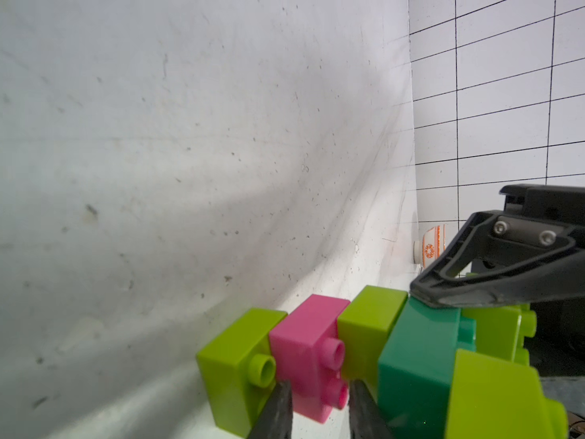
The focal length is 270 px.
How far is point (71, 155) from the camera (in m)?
0.06
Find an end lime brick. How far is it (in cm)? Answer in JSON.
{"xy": [236, 373], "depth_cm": 8.3}
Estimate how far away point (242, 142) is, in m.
0.11
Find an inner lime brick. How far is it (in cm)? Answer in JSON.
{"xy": [367, 322], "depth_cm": 9.7}
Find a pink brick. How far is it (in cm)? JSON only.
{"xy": [306, 344], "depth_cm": 8.8}
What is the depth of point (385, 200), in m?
0.36
